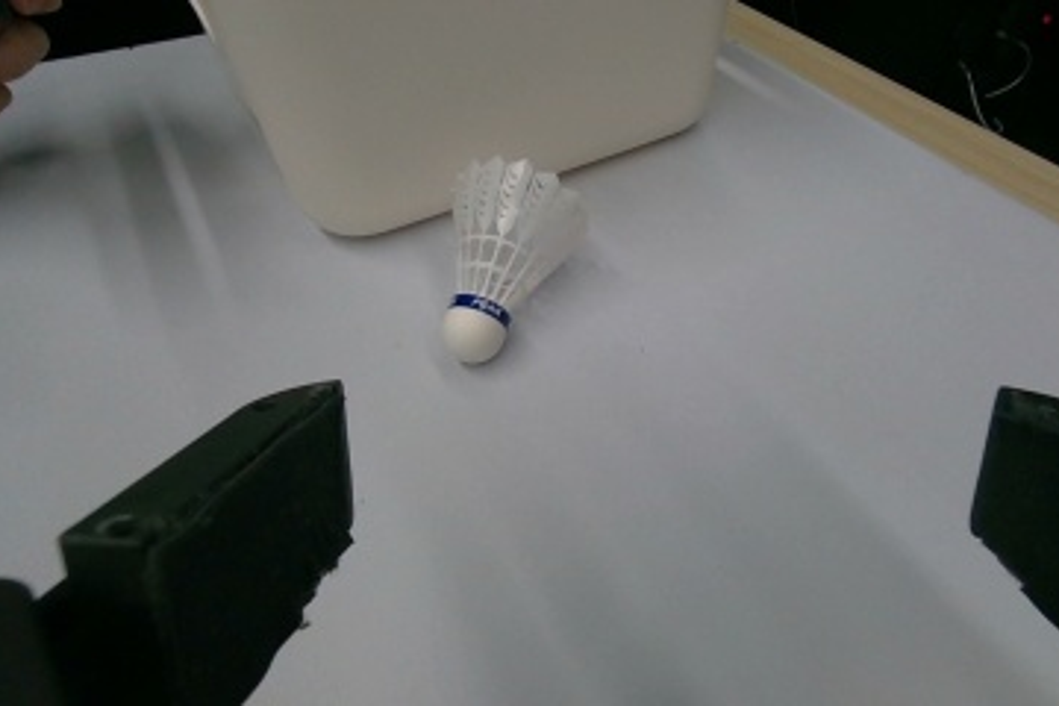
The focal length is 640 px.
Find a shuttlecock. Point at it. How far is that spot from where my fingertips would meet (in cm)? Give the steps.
Where the fingertips would meet: pixel (646, 390), depth ≈ 11.2 cm
Shuttlecock: pixel (501, 257), depth ≈ 26.1 cm
Forward = object depth - fingertip depth = 26.1 - 11.2 = 14.9 cm
Right of the fingertips ≈ -4.7 cm
Down from the fingertips ≈ -4.5 cm
Total distance = √(forward² + right² + down²) = √(14.9² + (-4.7)² + (-4.5)²) = 16.3 cm
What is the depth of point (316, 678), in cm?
19.1
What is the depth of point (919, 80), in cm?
124.4
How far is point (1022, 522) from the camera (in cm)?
7.7
